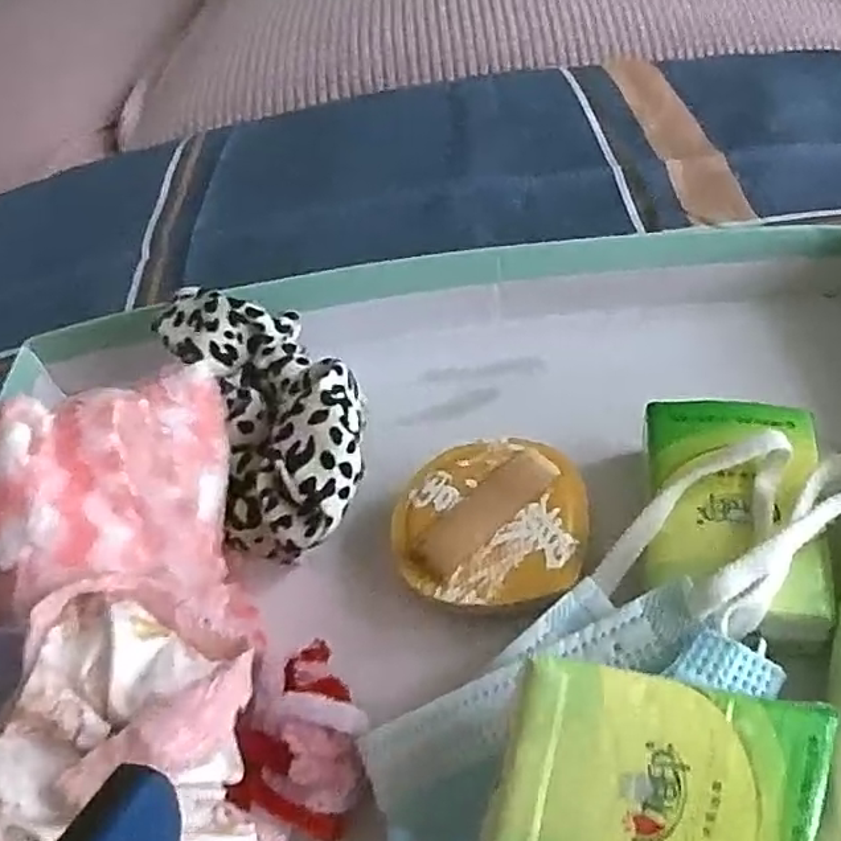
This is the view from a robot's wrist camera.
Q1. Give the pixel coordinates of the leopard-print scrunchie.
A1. (284,433)

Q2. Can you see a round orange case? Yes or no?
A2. Yes.

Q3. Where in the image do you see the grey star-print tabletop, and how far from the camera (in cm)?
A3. Not in this picture.

